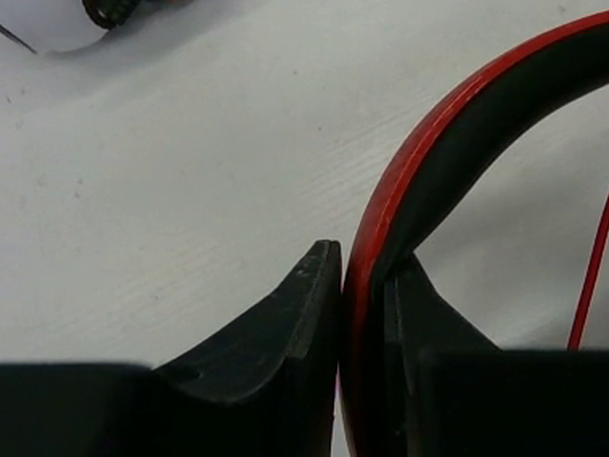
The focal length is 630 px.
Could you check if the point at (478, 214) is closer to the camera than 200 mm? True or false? false
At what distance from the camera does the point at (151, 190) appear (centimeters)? about 31.0 cm
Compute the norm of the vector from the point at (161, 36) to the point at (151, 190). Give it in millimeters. about 77 mm
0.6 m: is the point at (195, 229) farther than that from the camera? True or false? false
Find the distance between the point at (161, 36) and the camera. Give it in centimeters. about 31.4 cm
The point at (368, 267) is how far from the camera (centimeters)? about 12.1 cm
